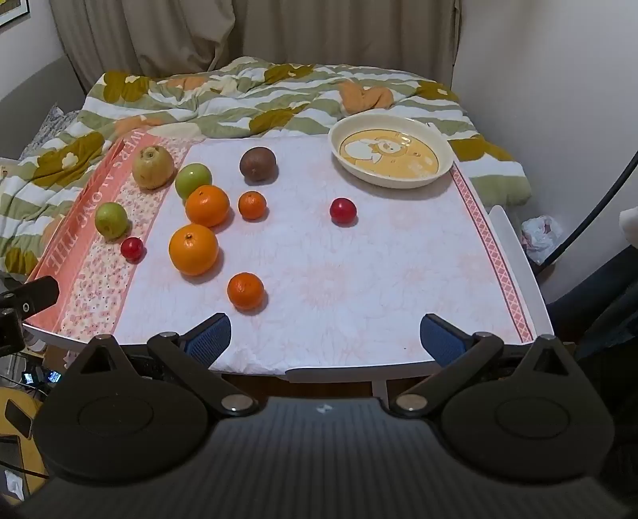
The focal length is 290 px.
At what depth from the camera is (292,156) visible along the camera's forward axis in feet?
1.52

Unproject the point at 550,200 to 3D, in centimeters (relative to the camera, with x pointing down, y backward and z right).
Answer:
(-14.0, -72.0, 70.9)

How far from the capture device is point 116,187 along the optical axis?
1.406 ft

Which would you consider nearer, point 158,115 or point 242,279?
point 242,279

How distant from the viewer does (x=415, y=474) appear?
0.119 ft

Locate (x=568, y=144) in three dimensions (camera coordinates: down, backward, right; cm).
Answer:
(-29.0, -60.0, 70.7)

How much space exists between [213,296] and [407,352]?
0.690 ft

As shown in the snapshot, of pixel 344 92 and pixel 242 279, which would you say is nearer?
pixel 242 279

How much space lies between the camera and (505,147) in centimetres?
93.2

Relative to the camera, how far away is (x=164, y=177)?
41.4 centimetres

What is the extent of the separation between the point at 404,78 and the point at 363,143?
91.8cm

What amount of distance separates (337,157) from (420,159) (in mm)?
149

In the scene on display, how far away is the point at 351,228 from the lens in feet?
1.21

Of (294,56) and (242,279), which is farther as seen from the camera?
(294,56)

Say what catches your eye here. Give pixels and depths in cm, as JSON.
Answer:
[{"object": "dish", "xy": [445, 161], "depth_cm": 42.8}, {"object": "striped quilt", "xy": [239, 100], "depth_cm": 96.4}]

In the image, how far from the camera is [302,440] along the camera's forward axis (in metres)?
0.05

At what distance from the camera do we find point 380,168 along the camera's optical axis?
1.432ft

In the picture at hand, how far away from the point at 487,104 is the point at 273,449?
1340mm
